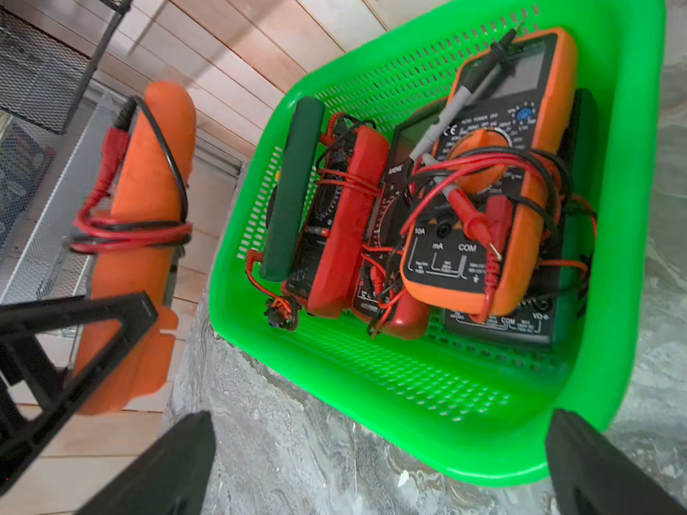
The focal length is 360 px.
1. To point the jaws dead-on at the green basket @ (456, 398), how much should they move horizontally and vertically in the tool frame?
Right by 1.5 inches, down by 3.0 inches.
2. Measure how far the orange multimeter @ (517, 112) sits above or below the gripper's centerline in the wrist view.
Up by 1.9 inches.
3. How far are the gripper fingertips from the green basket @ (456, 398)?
4.5 inches.
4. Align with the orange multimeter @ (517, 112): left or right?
Right.
